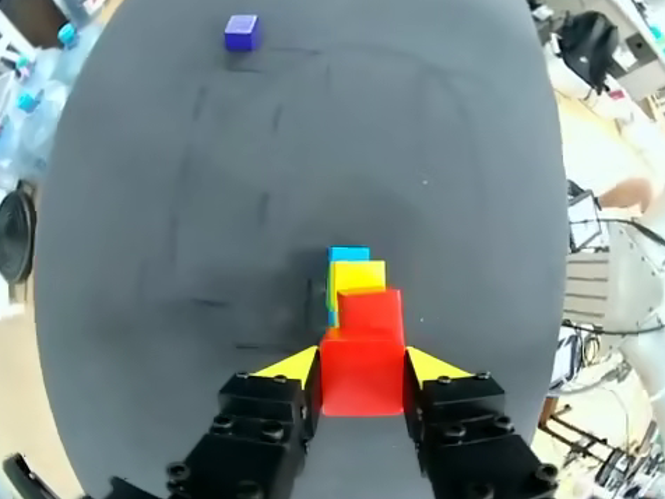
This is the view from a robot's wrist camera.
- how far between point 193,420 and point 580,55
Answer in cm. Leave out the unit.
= 210.1
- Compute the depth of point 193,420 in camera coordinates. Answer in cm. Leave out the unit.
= 24.0
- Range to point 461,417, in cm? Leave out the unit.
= 6.4
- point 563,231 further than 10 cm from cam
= Yep
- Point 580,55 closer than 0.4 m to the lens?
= Nope
